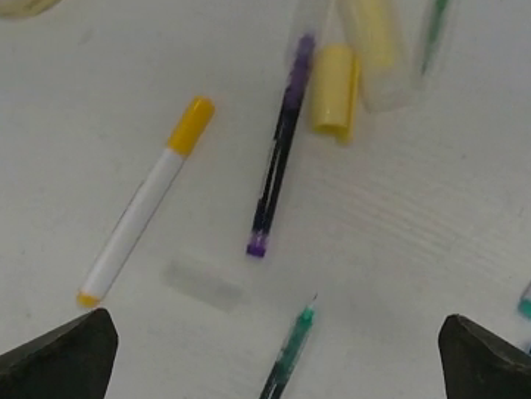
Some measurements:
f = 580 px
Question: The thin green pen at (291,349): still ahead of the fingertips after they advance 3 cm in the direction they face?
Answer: yes

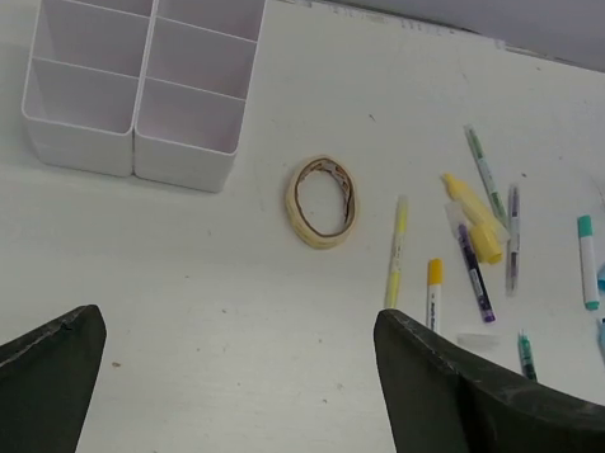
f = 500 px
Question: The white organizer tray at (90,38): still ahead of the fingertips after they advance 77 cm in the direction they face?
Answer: no

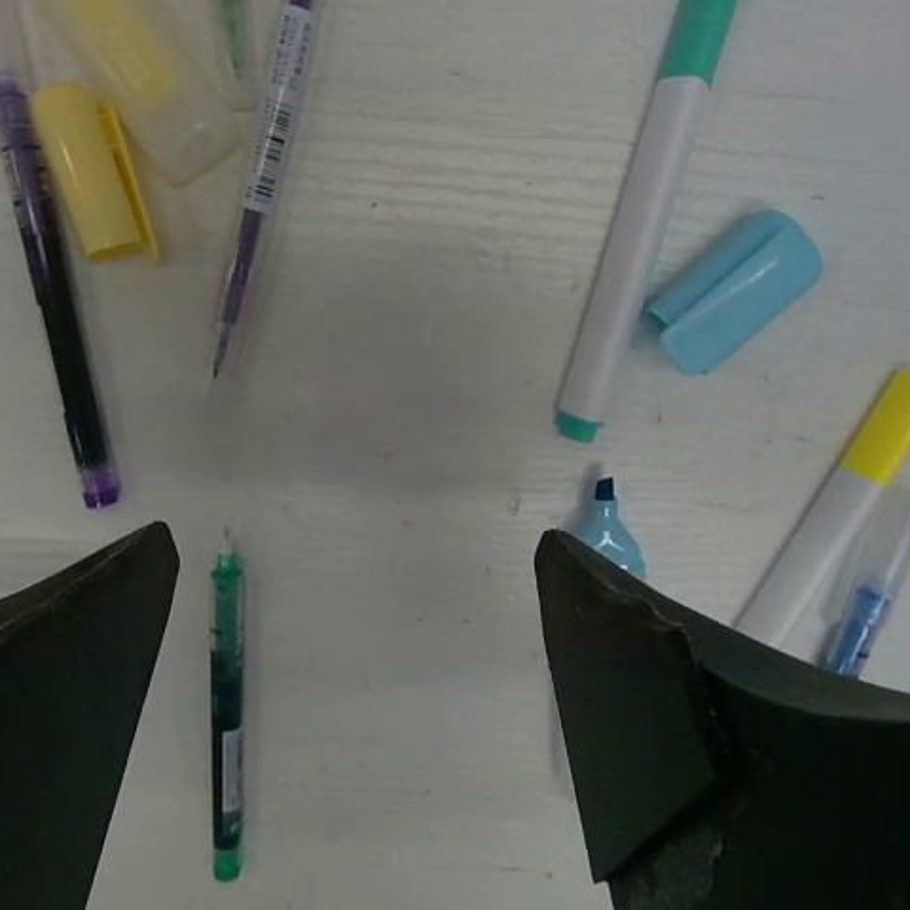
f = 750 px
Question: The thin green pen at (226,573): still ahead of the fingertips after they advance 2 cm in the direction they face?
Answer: yes

